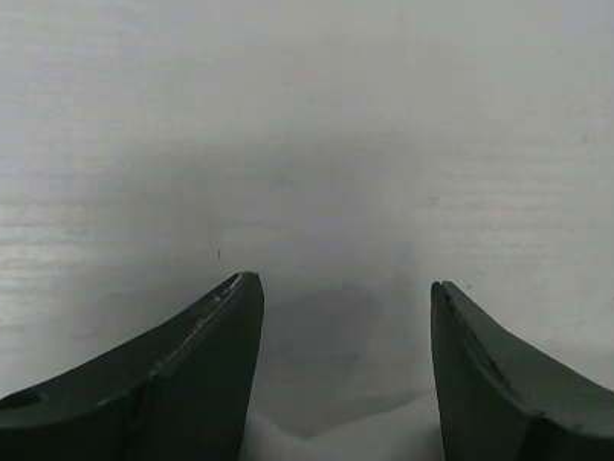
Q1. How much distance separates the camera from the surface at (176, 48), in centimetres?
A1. The range from the camera to the surface at (176, 48) is 15.4 centimetres.

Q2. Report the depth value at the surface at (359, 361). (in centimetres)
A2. Seen from the camera, the surface at (359, 361) lies at a depth of 16.3 centimetres.

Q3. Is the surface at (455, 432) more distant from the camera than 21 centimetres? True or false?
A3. False

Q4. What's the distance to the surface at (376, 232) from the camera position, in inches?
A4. From the viewpoint of this photo, the surface at (376, 232) is 6.5 inches away.

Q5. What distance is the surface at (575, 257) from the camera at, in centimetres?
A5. The estimated depth of the surface at (575, 257) from the camera is 18.1 centimetres.

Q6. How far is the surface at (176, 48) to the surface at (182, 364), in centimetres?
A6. A string stretched from the surface at (176, 48) to the surface at (182, 364) would measure 9.1 centimetres.

